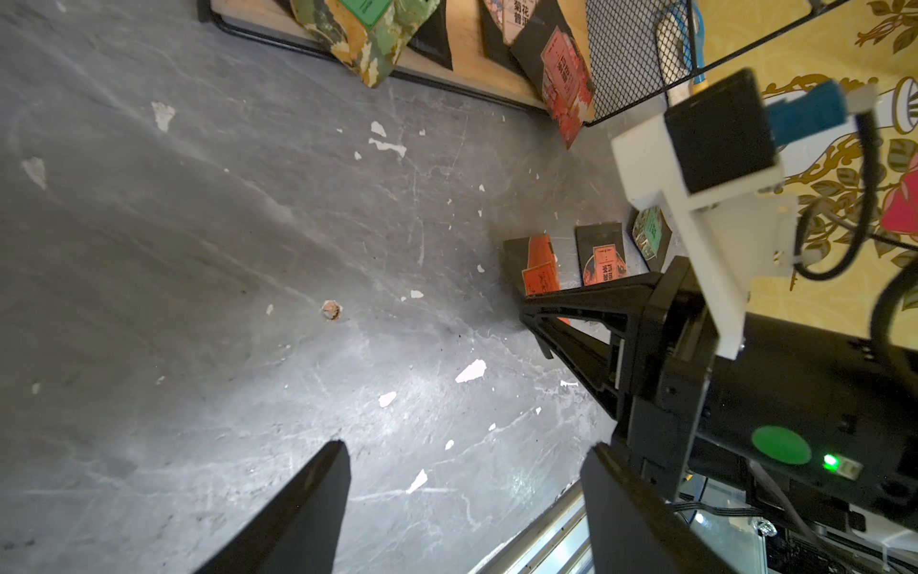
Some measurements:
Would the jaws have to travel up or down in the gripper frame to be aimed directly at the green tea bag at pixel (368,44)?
up

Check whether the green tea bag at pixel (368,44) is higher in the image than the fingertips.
yes

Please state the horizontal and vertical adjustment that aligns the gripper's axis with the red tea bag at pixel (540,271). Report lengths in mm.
63 mm right / 21 mm down

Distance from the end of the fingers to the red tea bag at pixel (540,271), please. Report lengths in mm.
around 179 mm

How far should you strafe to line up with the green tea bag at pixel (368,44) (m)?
0.046 m left

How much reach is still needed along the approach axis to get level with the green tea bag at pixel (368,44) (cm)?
around 13.0 cm

